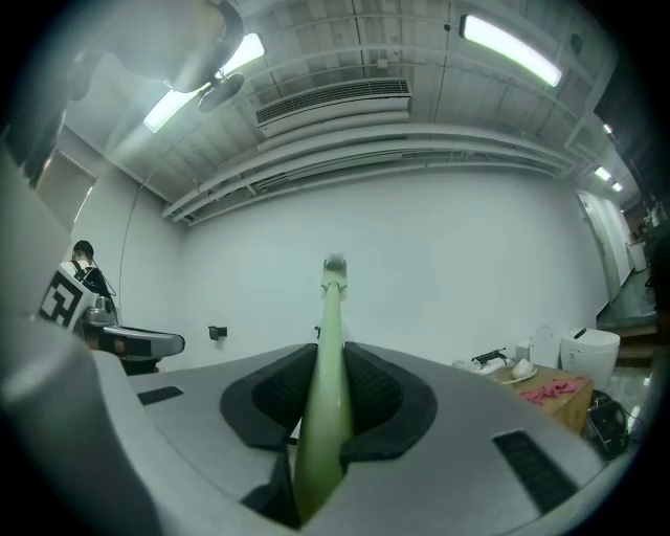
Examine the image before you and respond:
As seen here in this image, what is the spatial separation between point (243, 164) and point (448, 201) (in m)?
2.005

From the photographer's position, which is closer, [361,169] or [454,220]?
[454,220]

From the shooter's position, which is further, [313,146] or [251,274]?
[251,274]

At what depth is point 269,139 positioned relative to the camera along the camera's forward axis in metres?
1.153

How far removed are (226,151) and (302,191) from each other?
1028 millimetres

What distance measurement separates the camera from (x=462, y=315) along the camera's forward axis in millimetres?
1035

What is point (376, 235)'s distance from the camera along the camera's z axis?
1344 mm

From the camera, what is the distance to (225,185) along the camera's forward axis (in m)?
1.459

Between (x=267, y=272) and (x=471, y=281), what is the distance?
183.5cm

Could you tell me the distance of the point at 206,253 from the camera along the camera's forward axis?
1737 mm

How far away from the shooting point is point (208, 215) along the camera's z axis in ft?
6.094

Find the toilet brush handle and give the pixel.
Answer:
[328, 355]

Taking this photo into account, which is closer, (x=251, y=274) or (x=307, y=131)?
(x=307, y=131)

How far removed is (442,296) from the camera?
1110 mm

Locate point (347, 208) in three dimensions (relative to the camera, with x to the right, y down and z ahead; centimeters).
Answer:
(11.8, -55.1, 146.7)

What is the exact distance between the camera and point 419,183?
1.386m

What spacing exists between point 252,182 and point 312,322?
1.524 m

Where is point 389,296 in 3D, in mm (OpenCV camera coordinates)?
(436, 242, 1197)
